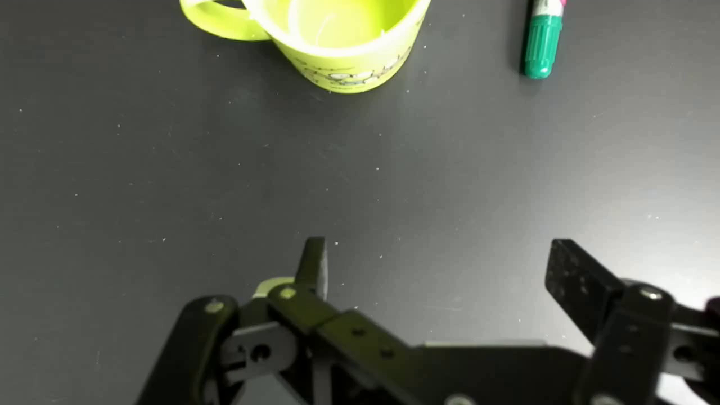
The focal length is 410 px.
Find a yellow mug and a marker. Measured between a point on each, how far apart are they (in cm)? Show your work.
Yellow mug: at (343, 38), depth ≈ 25.7 cm
Marker: at (546, 21), depth ≈ 24.3 cm
Difference in the image plane ≈ 12.0 cm
Depth difference = 25.7 − 24.3 = 1.4 cm
Total distance = √(difference in the image plane² + depth difference²) = √(12.0² + 1.4²) = 12.1 cm
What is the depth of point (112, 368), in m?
0.288
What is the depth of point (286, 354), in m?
0.117
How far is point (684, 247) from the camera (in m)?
0.269
